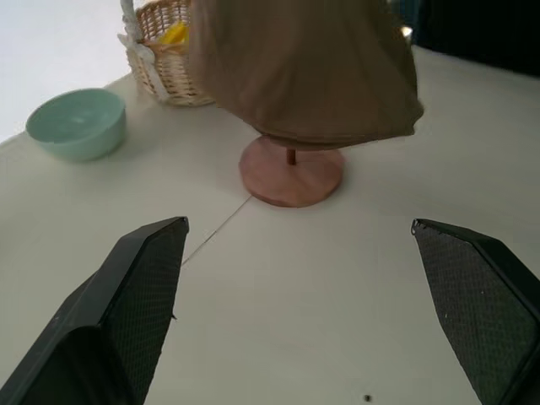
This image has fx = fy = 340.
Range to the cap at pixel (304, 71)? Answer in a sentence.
Looking through the camera, the cap at pixel (304, 71) is about 24.4 cm away.
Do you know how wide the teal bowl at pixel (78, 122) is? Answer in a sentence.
The span of the teal bowl at pixel (78, 122) from edge to edge is 13.2 cm.
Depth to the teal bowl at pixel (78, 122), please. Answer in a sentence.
The z-distance from the camera to the teal bowl at pixel (78, 122) is 50.7 cm.
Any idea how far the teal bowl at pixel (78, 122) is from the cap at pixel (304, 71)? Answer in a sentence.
The real-world distance between the teal bowl at pixel (78, 122) and the cap at pixel (304, 71) is approximately 41.0 cm.
